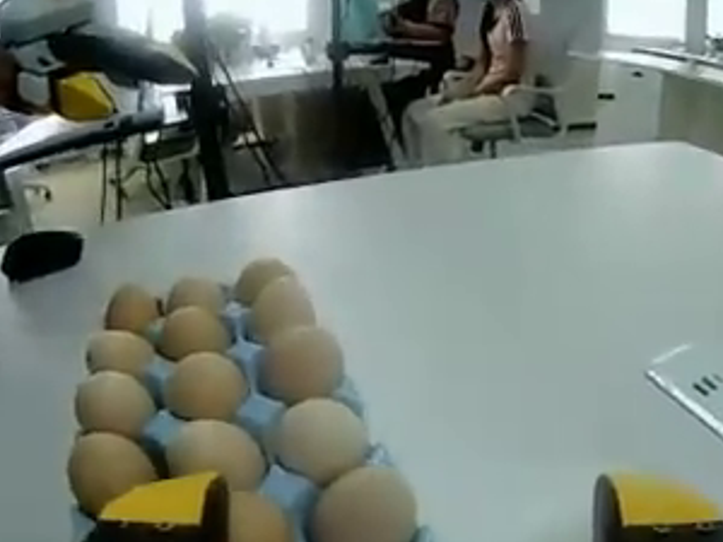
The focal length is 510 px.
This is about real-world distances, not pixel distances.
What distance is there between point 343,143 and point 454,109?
0.55m

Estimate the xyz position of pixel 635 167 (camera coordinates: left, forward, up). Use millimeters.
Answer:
(-394, 646, 148)

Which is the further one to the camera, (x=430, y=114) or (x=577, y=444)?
(x=430, y=114)

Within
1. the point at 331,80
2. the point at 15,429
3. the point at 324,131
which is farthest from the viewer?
the point at 324,131

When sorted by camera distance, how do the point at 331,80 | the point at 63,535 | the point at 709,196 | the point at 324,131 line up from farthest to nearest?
the point at 324,131 → the point at 331,80 → the point at 709,196 → the point at 63,535

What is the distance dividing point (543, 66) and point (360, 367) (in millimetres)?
2071

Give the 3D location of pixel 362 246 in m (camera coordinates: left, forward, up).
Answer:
(-0.001, 0.467, 0.022)

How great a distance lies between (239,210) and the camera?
566 mm

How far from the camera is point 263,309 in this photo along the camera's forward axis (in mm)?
285

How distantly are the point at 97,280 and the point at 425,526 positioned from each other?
1.260ft

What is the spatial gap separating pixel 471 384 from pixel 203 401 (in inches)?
6.12

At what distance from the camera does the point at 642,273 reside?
1.269ft

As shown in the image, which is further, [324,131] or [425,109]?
[324,131]

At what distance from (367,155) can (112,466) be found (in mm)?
2145

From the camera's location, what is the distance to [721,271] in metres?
0.38

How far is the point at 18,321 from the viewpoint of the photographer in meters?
0.37

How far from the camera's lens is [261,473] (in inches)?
7.42

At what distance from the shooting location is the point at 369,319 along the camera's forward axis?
14.23 inches

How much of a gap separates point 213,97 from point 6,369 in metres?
0.53

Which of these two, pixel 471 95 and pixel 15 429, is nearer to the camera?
pixel 15 429

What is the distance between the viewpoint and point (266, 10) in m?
3.84

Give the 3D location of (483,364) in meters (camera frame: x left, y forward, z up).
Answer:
(-0.075, 0.306, -0.059)

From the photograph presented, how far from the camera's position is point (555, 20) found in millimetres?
3521
